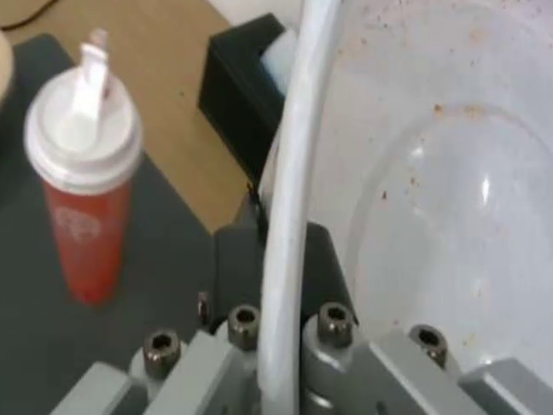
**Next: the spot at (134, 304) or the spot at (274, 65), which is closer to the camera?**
The spot at (134, 304).

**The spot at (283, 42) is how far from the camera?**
57.9 cm.

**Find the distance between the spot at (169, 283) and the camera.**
47.1 cm.

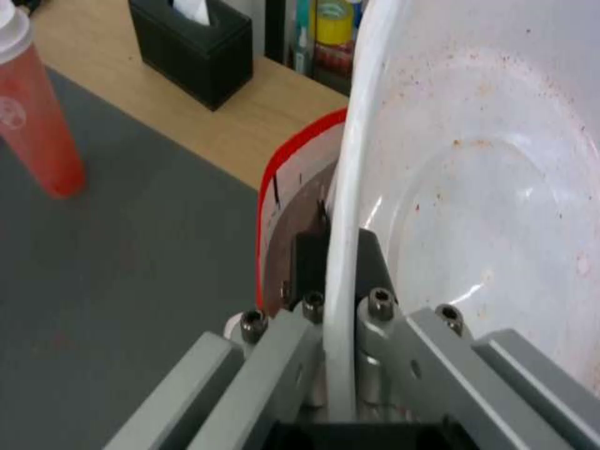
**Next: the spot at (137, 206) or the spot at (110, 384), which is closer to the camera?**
The spot at (110, 384).

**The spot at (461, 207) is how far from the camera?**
16.7 cm.

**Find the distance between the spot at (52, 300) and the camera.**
38.3 cm.

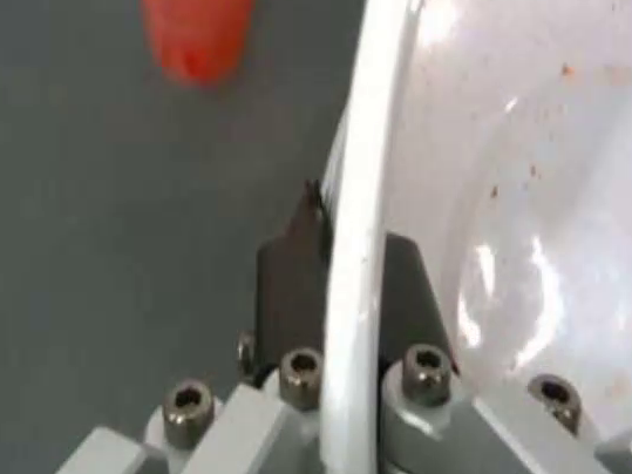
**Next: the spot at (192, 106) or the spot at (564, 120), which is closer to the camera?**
The spot at (564, 120).

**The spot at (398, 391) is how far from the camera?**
9.8 cm.

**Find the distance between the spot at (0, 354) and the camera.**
24.6 cm.

